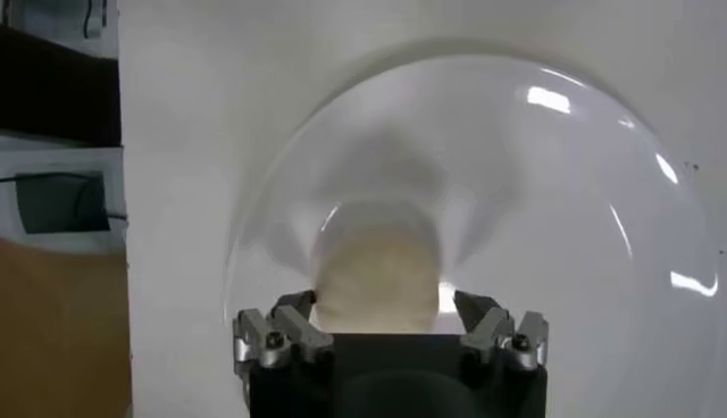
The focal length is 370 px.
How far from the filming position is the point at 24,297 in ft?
3.085

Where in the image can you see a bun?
(378,278)

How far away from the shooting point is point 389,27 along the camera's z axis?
9.91 inches

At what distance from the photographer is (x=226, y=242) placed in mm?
250

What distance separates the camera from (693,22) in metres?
0.258

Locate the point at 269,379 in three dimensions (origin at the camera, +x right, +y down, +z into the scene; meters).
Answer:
(-0.036, 0.061, 0.134)

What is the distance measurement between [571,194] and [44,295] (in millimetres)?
1208

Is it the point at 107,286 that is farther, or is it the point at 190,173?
the point at 107,286

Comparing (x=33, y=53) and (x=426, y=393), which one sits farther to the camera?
(x=33, y=53)

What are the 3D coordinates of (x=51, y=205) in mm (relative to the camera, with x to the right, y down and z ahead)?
(-637, -11, 743)

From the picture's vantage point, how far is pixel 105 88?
0.677 metres

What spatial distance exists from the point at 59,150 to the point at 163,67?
663 mm

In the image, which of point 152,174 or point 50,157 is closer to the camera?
point 152,174

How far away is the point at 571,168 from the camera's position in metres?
0.250

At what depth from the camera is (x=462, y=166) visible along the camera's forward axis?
0.248 meters

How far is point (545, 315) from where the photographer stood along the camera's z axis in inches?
10.06

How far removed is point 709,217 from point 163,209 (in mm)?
379
